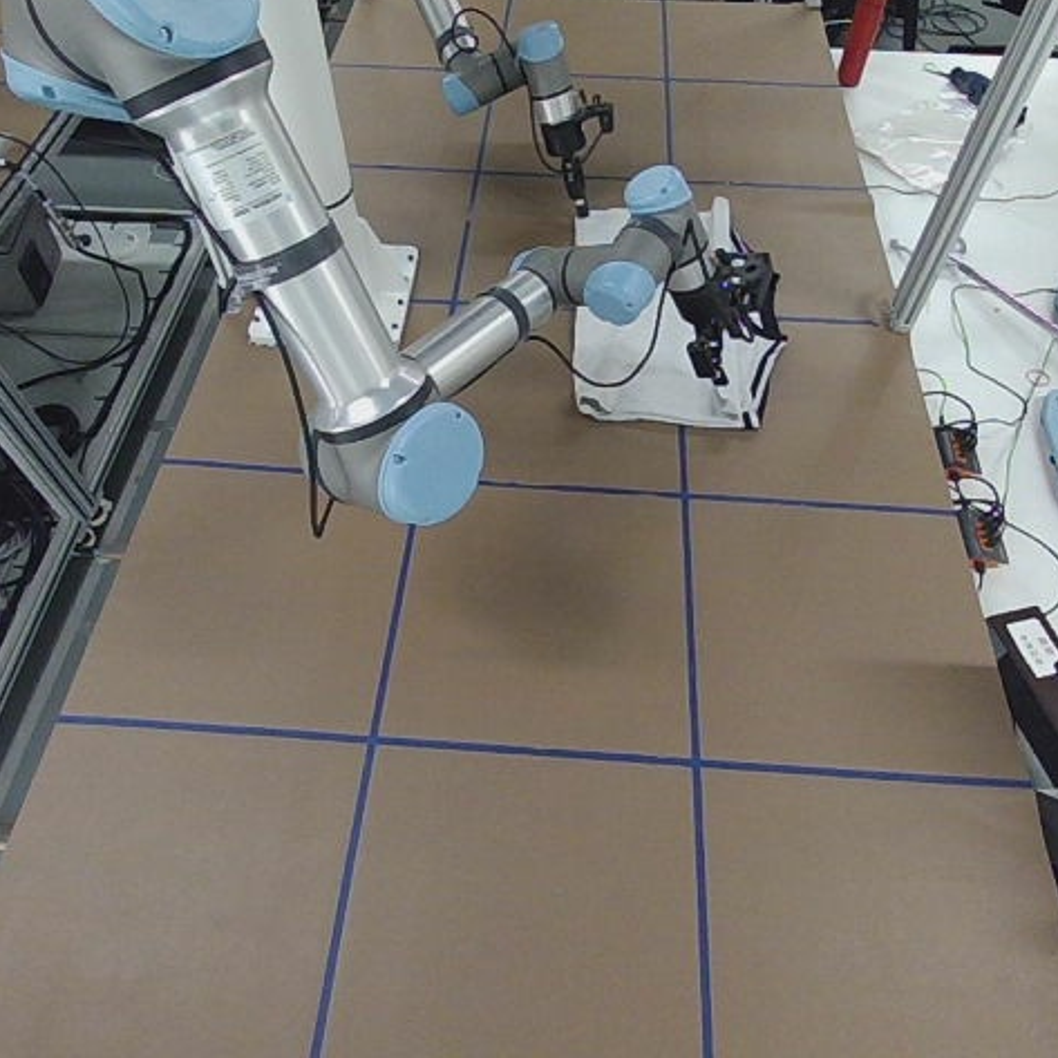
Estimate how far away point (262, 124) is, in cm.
61.8
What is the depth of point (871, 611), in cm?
112.6
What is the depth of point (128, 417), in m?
2.335
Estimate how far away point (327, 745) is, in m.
1.019
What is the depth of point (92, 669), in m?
1.074
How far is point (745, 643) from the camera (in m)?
1.102
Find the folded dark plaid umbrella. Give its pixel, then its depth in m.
(960, 77), 2.081 m
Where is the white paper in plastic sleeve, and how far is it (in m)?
(913, 130), 1.977 m
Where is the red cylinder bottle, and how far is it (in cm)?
(868, 19), 198.7 cm
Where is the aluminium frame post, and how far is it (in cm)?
(1043, 23), 101.6 cm
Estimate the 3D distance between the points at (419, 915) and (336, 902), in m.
0.094
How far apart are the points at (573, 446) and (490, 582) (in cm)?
27.6
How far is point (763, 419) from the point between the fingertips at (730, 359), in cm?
14.4
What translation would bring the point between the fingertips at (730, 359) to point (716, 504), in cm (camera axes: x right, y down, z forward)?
-1.9, 21.6, 0.4
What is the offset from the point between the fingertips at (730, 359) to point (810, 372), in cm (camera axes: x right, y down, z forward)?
17.6, -0.8, 16.7
